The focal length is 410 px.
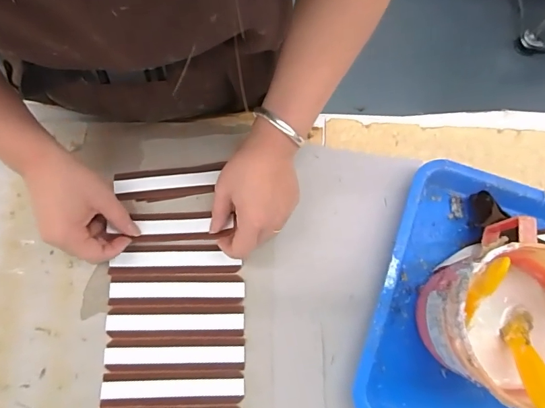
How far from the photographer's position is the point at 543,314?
14.92 inches

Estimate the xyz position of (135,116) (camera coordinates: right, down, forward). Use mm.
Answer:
(-142, -92, 415)

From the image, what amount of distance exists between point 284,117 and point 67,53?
0.597 ft

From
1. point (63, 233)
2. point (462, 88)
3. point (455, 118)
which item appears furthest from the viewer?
point (462, 88)

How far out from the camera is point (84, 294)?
42.6 centimetres

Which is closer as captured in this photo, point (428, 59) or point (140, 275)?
point (140, 275)

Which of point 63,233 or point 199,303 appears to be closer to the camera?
point 63,233

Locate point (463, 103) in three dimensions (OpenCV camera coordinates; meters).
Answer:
(0.734, -0.390, 1.561)

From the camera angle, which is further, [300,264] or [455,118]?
[455,118]

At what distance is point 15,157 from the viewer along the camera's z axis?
0.351m

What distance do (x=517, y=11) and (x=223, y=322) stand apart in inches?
60.04

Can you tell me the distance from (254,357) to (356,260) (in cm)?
14.7

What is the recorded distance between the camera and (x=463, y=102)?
1.559 meters

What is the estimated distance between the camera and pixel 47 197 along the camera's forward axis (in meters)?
0.366

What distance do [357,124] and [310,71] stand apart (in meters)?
0.147

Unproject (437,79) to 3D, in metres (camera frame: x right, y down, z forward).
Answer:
(0.662, -0.504, 1.623)

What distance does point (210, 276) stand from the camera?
43.8 centimetres

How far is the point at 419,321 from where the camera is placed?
0.417m

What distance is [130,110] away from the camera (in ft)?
1.323

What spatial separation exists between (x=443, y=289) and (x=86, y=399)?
35.6cm

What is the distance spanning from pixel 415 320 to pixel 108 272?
0.327 metres

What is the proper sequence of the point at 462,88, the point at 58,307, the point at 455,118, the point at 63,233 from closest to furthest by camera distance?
the point at 63,233, the point at 58,307, the point at 455,118, the point at 462,88

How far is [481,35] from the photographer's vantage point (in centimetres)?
148.8
